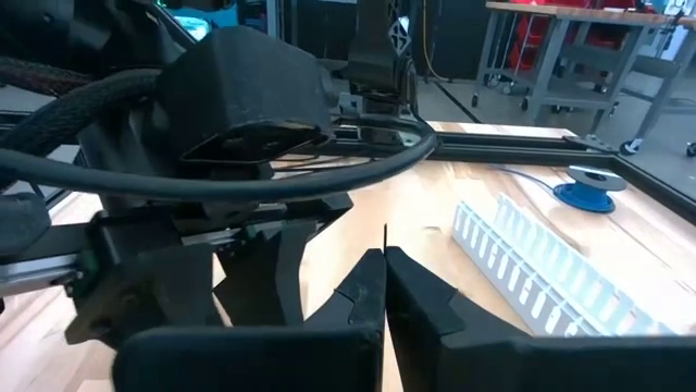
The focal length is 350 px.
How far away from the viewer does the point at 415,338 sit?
7.2cm

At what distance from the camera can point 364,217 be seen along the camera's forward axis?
0.39m

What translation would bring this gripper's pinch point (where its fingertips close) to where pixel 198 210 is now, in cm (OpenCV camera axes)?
(-6.8, -1.4, 2.6)

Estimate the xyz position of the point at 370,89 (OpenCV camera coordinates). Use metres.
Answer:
(0.029, -0.146, 0.474)

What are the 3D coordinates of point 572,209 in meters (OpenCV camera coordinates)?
(0.275, 0.013, 0.431)

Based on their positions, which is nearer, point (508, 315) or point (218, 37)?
point (218, 37)

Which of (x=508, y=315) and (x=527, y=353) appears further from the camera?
(x=508, y=315)

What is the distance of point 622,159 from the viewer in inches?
21.05

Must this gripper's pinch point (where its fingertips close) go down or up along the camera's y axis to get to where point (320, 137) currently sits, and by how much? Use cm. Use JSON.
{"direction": "up", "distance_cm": 4.1}

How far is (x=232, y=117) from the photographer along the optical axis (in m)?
0.11

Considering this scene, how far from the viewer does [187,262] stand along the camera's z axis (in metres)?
0.12

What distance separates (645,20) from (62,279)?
332.1 centimetres

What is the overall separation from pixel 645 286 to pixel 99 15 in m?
0.44

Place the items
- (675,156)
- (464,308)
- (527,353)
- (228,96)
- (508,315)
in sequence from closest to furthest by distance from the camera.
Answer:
(527,353)
(464,308)
(228,96)
(508,315)
(675,156)

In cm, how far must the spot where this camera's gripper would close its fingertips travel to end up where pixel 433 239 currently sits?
26.2

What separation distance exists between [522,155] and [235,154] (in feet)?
1.67

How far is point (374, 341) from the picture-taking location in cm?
3.6

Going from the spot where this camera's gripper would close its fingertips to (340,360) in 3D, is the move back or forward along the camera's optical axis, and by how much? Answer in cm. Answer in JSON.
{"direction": "back", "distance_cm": 7.3}

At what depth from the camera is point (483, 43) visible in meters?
3.70

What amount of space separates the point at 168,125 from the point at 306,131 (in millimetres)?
48

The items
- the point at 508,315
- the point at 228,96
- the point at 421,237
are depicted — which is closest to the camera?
the point at 228,96

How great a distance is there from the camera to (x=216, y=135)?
109 mm

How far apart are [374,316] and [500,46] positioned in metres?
4.15

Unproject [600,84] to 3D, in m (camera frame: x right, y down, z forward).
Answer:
(2.149, -0.975, 2.983)

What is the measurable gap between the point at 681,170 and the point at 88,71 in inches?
138.76

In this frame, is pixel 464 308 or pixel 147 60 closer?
pixel 464 308

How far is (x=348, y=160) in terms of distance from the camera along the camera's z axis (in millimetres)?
502
